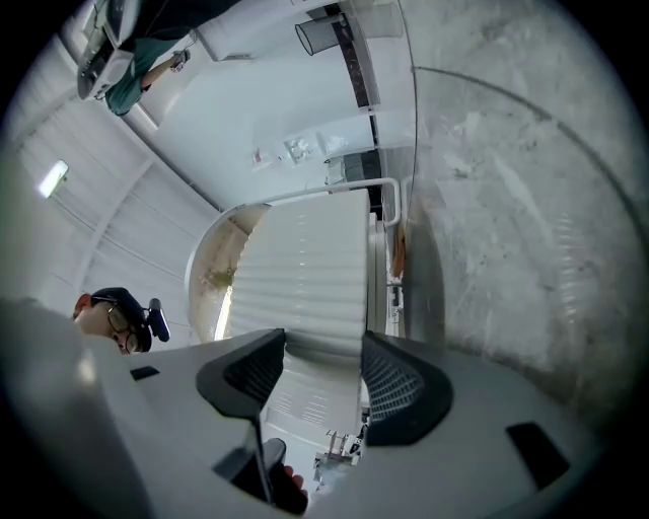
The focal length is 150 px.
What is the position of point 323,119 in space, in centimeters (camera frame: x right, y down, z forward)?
(-0.1, -124.9, 108.6)

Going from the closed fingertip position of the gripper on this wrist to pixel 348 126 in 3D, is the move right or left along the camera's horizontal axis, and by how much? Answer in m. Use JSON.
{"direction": "right", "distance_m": 0.182}

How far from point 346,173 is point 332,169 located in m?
0.123

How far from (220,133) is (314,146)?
1170 millimetres

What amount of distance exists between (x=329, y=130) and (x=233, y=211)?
1.047 m

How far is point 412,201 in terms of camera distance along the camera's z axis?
21.1cm

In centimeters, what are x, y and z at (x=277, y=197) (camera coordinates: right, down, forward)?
(-12.1, -15.9, 37.0)

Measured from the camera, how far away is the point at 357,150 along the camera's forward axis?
3.508ft

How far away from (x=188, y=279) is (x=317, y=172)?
1.745 metres

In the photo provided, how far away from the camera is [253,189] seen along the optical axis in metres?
1.982

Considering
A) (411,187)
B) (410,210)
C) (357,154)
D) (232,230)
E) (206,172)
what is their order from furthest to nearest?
(206,172) > (357,154) > (232,230) > (410,210) > (411,187)

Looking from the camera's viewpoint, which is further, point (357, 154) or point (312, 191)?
point (357, 154)

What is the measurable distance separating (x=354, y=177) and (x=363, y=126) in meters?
0.391

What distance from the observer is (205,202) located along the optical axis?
6.870 feet

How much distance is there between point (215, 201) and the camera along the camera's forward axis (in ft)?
7.405

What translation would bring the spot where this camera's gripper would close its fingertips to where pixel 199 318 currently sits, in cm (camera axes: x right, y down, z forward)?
(-29.0, 9.0, 18.4)

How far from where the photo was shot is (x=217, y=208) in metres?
2.318

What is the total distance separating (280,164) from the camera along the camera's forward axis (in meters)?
1.352

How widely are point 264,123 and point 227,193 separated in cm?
135.4

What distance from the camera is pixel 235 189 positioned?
199.5 centimetres

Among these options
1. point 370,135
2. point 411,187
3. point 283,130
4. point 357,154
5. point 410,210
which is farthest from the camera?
point 283,130

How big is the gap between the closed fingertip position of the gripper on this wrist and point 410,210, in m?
0.240

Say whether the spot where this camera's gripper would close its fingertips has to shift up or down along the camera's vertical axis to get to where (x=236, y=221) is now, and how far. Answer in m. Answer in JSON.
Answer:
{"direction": "up", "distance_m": 0.160}

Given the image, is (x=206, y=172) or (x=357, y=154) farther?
(x=206, y=172)

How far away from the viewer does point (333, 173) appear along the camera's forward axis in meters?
1.079

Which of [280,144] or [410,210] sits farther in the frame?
[280,144]

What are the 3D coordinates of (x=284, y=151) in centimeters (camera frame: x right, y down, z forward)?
(-34.8, -94.5, 116.4)
